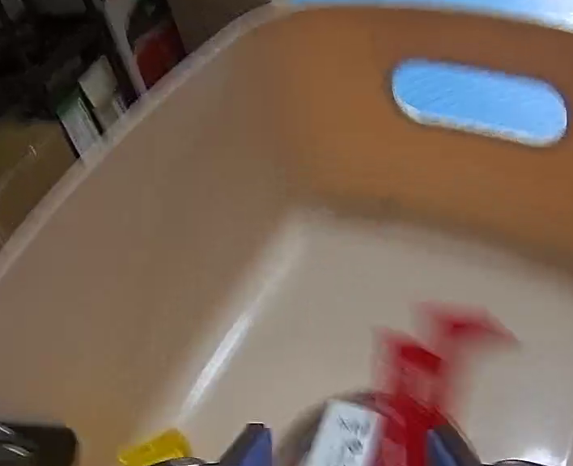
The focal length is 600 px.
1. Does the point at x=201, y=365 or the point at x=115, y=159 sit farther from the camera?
It's the point at x=201, y=365.
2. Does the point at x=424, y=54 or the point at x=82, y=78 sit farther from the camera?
It's the point at x=82, y=78.
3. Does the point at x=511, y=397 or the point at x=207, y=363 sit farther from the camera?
It's the point at x=207, y=363.
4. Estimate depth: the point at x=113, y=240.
Looks like 23.3 cm.
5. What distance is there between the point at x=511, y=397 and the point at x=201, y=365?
Straight line: 14.3 cm.
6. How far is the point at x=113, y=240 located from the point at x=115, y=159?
About 3.2 cm apart.
